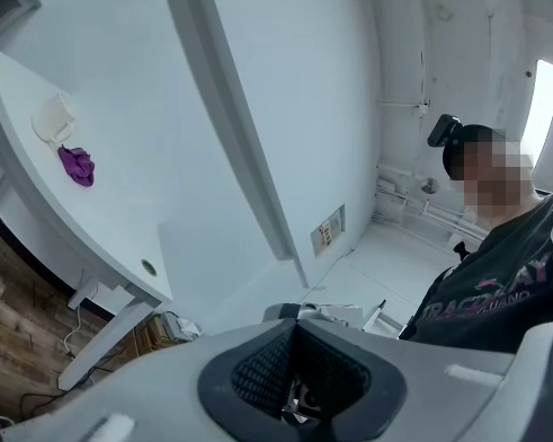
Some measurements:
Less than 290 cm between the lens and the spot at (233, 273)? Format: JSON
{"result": true}
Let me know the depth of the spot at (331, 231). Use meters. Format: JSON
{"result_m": 1.774}
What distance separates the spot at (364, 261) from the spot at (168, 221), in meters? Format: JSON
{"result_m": 2.227}
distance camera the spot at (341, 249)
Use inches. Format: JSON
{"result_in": 82.3}
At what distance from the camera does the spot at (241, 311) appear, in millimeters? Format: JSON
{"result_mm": 1508}
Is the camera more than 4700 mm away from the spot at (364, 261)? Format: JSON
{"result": false}
